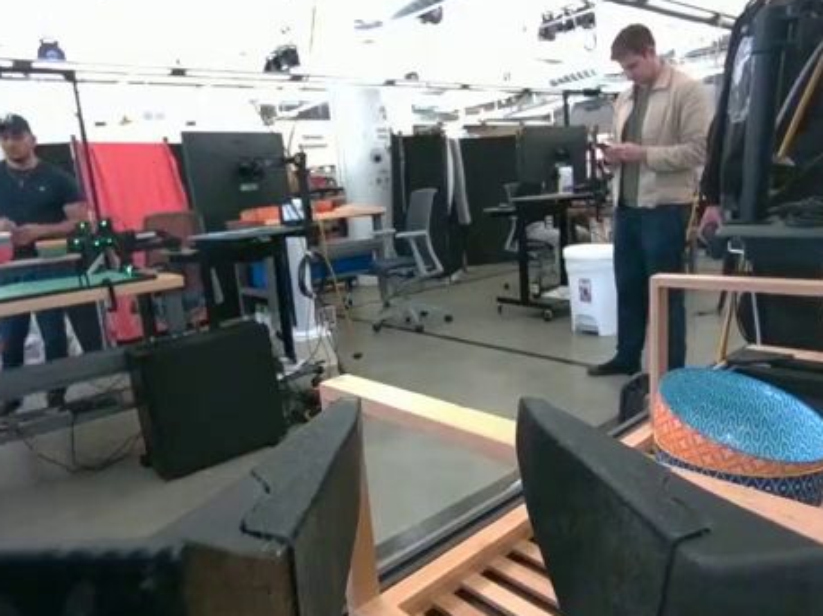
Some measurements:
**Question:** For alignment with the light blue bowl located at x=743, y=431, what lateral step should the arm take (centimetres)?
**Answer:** Should be 23.8 centimetres right.

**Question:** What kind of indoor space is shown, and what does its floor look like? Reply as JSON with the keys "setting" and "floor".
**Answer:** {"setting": "workshop or lab", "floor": "smooth grey"}

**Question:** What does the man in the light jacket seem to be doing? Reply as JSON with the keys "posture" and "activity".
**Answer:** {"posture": "standing", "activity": "looking down at something in his hands"}

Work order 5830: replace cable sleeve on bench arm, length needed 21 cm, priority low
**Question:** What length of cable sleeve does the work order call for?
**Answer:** 21 cm

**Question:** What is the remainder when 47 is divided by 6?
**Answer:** 5

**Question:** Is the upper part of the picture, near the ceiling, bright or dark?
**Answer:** Very bright, partly washed out

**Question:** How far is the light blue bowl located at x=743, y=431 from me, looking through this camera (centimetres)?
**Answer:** Roughly 40.5 centimetres.

